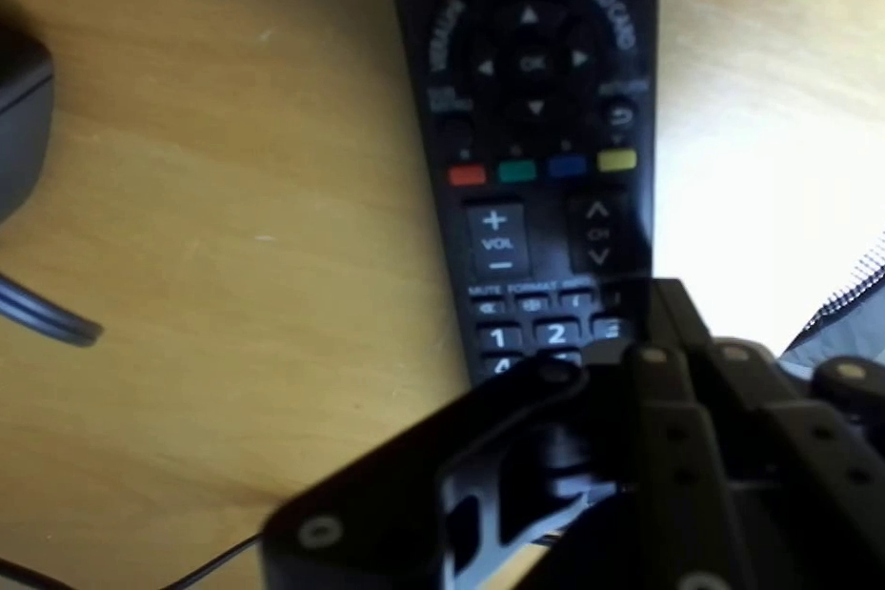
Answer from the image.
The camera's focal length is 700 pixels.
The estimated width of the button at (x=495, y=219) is 0.013 meters.
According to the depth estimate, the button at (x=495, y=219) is 0.159 meters from the camera.
